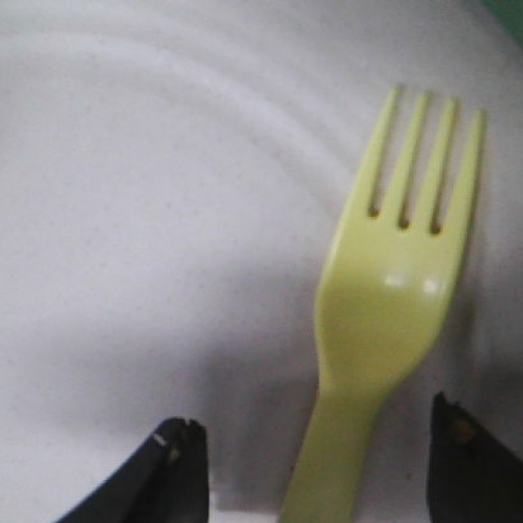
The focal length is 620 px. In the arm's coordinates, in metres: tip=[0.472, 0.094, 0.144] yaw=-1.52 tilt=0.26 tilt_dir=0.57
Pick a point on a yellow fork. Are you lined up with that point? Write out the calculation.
Yellow fork: at (391, 269)
Going straight down, the gripper lands at: (323, 443)
Offset right in the picture ≈ 0.014 m
Offset up in the picture ≈ 0.034 m
Picture right, in the arm's axes = (cos(yaw), sin(yaw)) = (cos(-1.52), sin(-1.52)) = (0.051, -0.999)
Picture up, in the arm's axes = (-sin(yaw), cos(yaw)) = (0.999, 0.051)
Move = offset right × picture right + offset up × picture up = 0.014 × (0.051, -0.999) + 0.034 × (0.999, 0.051) = (0.035, -0.012) m
Target = tip + move = (0.472, 0.094) + (0.035, -0.012) = (0.507, 0.082) m
Distance to move = √(0.035² + (-0.012)²) = 0.037 m
Lined up (within 0.02 m)? 0.037 ≥ 0.02, so no
